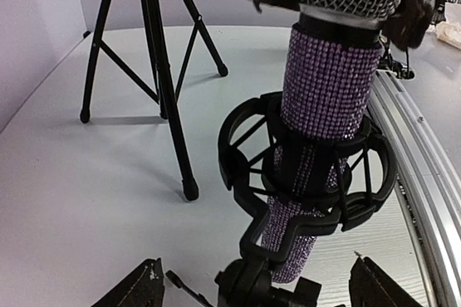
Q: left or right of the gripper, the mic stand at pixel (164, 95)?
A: left
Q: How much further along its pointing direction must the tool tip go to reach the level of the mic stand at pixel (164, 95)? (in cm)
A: 22.4
